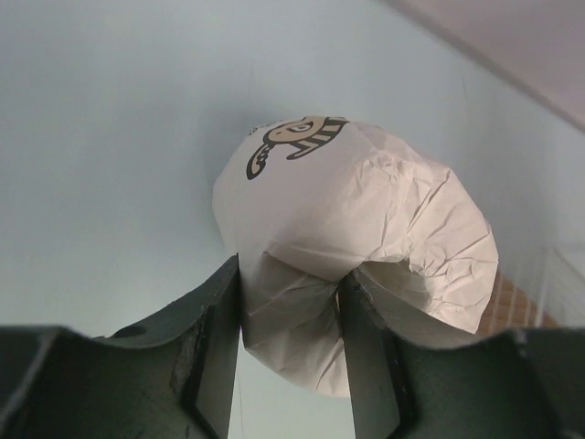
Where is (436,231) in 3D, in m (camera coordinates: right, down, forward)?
(0.052, 0.003, 0.131)

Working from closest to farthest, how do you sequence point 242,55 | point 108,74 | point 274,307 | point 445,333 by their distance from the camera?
1. point 445,333
2. point 274,307
3. point 108,74
4. point 242,55

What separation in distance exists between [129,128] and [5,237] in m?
0.08

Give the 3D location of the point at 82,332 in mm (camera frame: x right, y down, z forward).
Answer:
(-105, 54, 174)

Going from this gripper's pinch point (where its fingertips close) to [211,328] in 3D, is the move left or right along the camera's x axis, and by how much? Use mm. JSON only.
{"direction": "left", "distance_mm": 19}

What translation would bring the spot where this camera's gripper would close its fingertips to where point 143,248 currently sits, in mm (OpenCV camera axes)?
(-80, -4, 42)

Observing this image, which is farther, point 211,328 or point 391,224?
point 391,224

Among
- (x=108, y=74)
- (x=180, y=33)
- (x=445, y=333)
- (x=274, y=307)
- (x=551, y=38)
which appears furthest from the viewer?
(x=551, y=38)

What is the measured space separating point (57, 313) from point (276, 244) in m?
0.13

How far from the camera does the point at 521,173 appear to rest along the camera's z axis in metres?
0.44

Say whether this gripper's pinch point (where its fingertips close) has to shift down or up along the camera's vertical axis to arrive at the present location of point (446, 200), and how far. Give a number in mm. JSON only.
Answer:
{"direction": "up", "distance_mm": 26}

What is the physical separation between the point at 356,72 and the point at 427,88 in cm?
9.2

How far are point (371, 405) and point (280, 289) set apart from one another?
0.145 ft

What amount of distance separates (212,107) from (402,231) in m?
0.14

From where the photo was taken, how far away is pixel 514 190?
0.43 m

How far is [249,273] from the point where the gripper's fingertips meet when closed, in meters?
0.03

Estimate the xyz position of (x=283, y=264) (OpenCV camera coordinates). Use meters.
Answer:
(-0.004, 0.014, 0.116)

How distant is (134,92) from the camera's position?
19.0cm

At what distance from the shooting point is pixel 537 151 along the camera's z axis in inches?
18.49

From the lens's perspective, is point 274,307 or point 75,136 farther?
point 75,136

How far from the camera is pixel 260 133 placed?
0.16 meters

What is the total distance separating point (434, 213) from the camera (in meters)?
0.13

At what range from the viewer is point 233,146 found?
0.22 meters

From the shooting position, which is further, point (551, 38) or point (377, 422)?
point (551, 38)

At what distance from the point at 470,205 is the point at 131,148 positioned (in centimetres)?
16.6

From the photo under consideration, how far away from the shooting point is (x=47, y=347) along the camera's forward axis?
36 millimetres

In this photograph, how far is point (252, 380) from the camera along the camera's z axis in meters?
0.23
